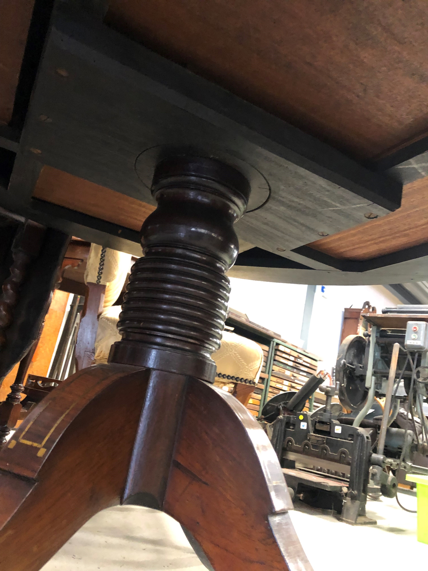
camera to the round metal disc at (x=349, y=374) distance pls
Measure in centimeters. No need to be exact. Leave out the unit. 376
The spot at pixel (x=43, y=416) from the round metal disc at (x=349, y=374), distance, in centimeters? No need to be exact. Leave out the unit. 314
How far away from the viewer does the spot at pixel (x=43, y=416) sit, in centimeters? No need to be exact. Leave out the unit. 90
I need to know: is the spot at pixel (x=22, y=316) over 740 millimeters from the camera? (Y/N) Y
